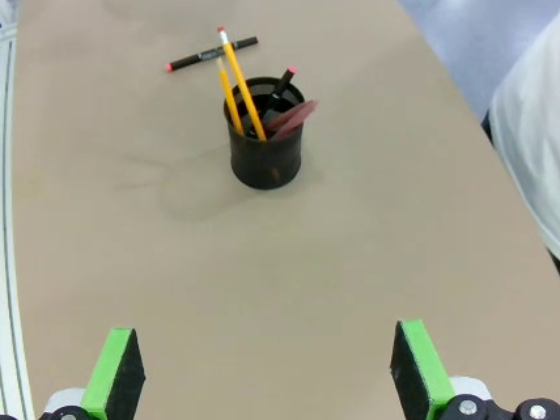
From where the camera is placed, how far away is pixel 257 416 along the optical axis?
42.9 centimetres

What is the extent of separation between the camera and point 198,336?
463mm

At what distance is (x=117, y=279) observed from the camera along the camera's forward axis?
48.7 centimetres

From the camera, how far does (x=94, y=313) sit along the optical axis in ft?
1.541

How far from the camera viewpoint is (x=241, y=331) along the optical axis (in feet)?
1.529

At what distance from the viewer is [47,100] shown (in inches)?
23.38

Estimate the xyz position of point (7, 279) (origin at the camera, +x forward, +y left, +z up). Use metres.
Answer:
(0.616, 0.400, -0.104)

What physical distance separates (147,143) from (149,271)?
16.6 cm

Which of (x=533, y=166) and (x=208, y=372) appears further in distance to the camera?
(x=533, y=166)

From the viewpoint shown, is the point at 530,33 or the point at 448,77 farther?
the point at 530,33

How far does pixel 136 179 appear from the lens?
54.0 centimetres

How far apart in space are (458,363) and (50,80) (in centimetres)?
63.7

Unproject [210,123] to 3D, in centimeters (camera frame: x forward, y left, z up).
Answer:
(57.6, 8.6, 10.6)

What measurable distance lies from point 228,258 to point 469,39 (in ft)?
6.331

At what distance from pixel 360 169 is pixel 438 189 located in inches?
3.82

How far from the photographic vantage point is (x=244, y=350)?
459 millimetres

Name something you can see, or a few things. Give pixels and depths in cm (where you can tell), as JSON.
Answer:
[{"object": "black pen", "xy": [212, 55]}, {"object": "pencil", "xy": [245, 94], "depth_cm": 46.0}, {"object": "holder", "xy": [267, 144], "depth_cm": 46.6}]

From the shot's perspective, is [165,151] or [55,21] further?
[55,21]
